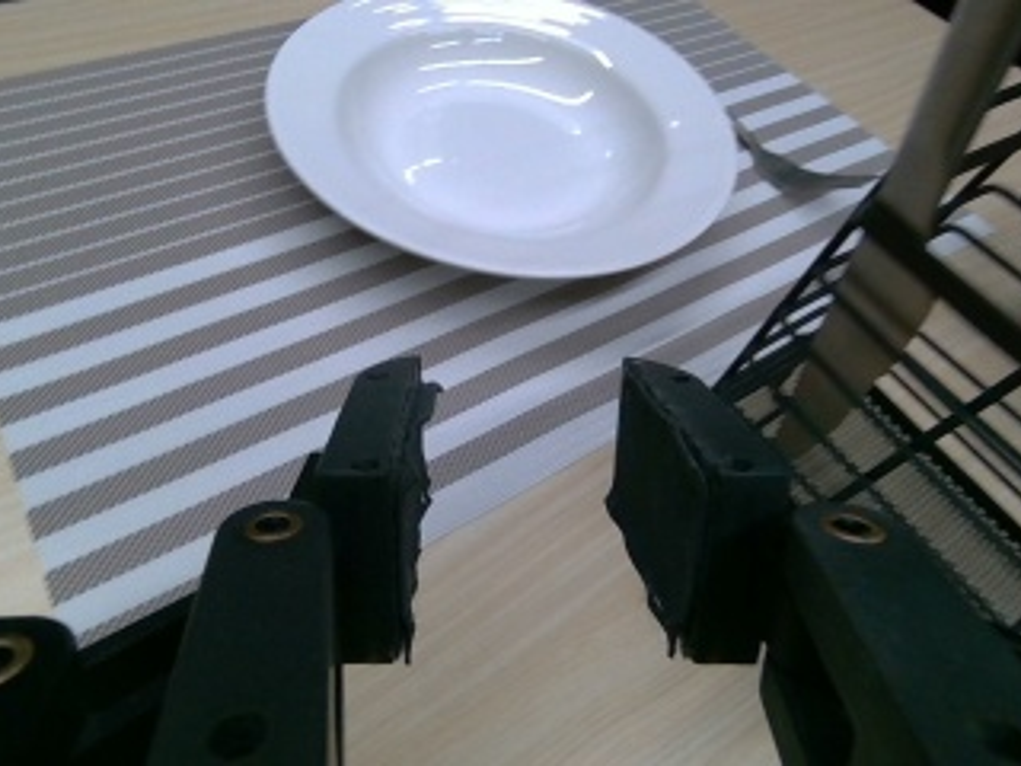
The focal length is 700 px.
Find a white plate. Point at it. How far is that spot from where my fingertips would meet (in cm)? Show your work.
Where the fingertips would meet: pixel (524, 429), depth ≈ 11.4 cm
White plate: pixel (502, 129), depth ≈ 34.3 cm
Ahead = object depth - fingertip depth = 34.3 - 11.4 = 22.9 cm
Right of the fingertips ≈ 0.8 cm
Down from the fingertips ≈ -13.4 cm
Total distance = √(ahead² + right² + down²) = √(22.9² + 0.8² + (-13.4)²) = 26.5 cm
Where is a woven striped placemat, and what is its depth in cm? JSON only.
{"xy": [186, 304], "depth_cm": 27.0}
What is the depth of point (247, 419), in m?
0.246
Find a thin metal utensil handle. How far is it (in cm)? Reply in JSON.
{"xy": [882, 307], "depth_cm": 15.5}
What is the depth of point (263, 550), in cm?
6.6
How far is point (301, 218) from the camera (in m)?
0.302
